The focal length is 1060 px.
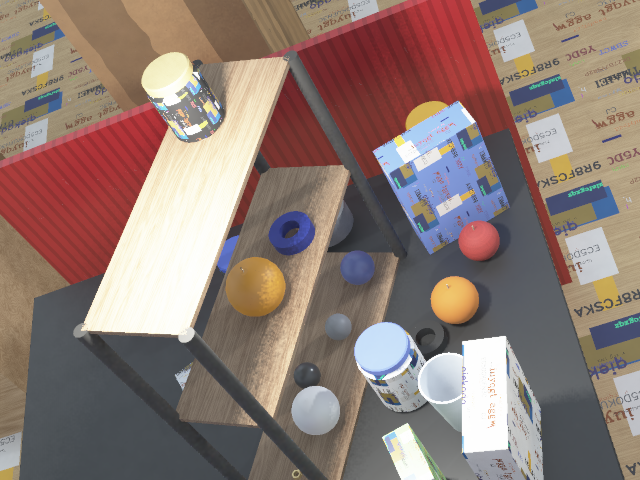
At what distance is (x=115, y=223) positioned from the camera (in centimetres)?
211.5

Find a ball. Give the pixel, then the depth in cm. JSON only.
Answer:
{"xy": [307, 375], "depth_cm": 164.1}

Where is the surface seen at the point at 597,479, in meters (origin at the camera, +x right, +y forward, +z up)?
(0.371, 1.418, -0.320)

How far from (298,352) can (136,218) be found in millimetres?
472

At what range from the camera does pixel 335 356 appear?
1.69m

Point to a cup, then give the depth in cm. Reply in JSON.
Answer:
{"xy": [444, 386], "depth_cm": 153.1}

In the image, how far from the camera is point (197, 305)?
1222mm

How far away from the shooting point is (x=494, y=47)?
298.1cm

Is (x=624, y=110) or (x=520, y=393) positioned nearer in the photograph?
(x=520, y=393)

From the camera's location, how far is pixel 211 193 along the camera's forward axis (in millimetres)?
1324

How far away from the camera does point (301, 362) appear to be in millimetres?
1709

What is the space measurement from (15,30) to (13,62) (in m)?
0.19

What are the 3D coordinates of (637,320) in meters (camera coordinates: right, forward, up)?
(0.693, 2.312, -0.176)

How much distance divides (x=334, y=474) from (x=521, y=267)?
0.43 meters

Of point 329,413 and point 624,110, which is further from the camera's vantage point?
point 624,110

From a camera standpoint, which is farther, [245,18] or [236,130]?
[245,18]

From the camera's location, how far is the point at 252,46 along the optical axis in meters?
2.62

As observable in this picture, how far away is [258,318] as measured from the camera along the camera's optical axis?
1487 millimetres

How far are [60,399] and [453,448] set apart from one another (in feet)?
2.42
